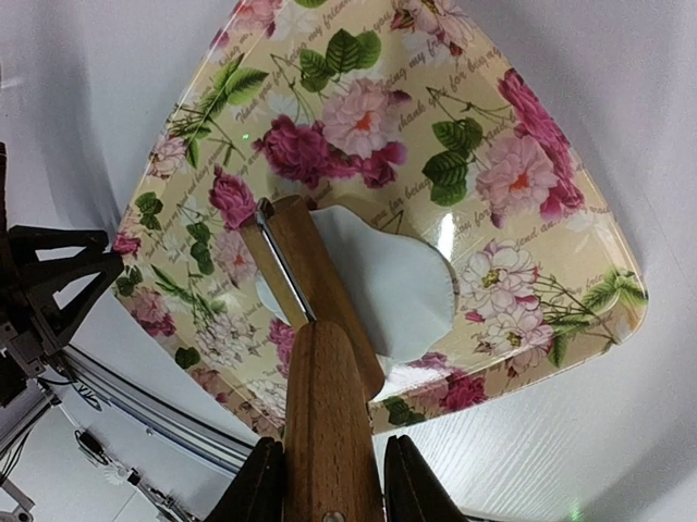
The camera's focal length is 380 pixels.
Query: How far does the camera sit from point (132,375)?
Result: Around 39 cm
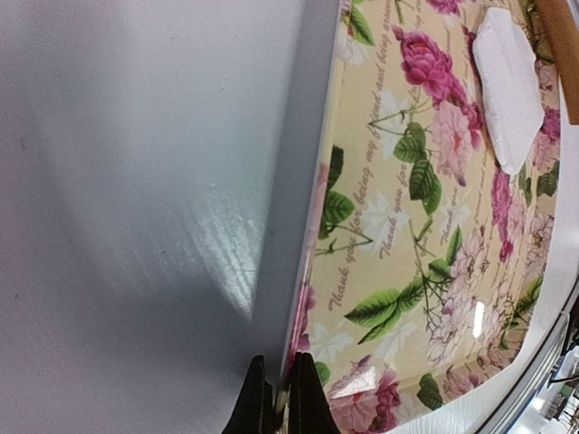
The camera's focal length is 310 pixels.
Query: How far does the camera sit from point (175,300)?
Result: Around 8 cm
